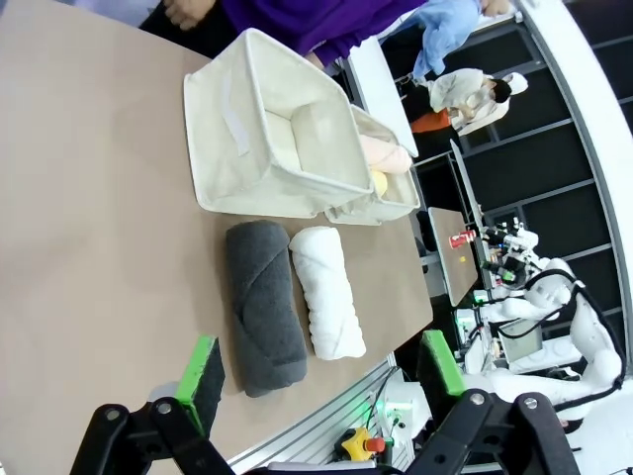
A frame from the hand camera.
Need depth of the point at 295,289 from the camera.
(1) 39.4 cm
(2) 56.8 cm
2
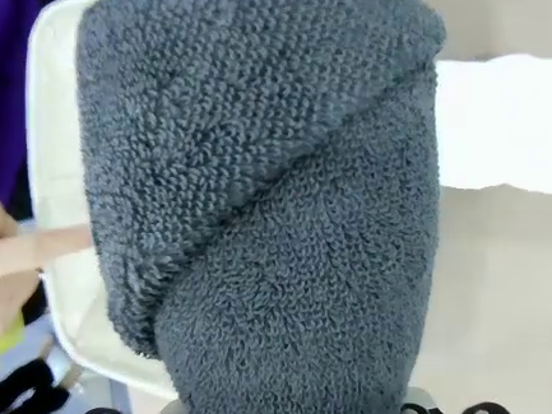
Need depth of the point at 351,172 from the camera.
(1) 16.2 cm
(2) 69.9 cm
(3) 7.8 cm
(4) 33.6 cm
3
